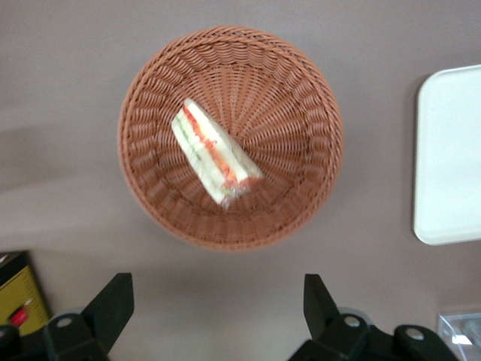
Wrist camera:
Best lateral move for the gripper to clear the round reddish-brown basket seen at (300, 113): left.
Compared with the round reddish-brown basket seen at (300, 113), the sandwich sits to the left in the photo.
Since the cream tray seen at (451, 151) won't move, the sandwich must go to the right in the image to meet it.
